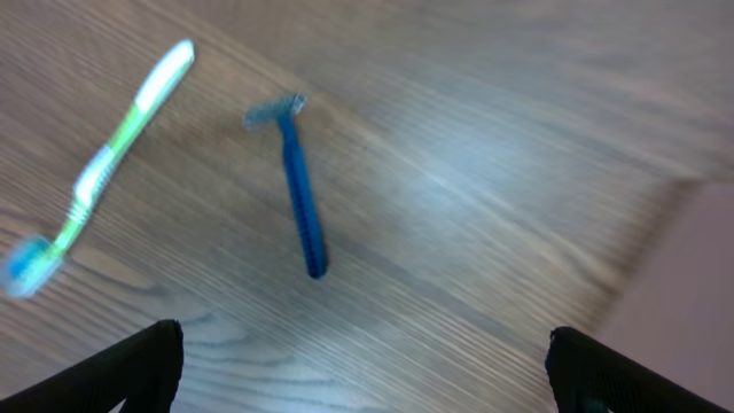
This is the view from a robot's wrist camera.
[request] Straight-line distance, gripper fingertips to the pale green toothbrush near (37, 256), in cm? Format: JSON
[reply] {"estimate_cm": 24.7}
